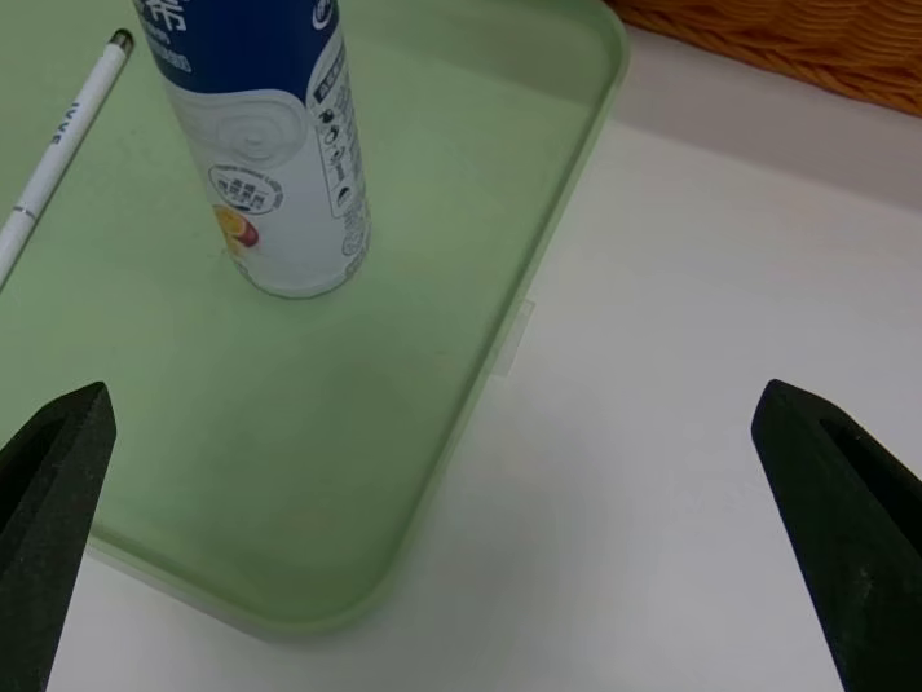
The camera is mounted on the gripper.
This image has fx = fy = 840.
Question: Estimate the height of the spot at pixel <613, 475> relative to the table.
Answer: 0 mm

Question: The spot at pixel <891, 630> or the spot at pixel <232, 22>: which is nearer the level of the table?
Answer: the spot at pixel <232, 22>

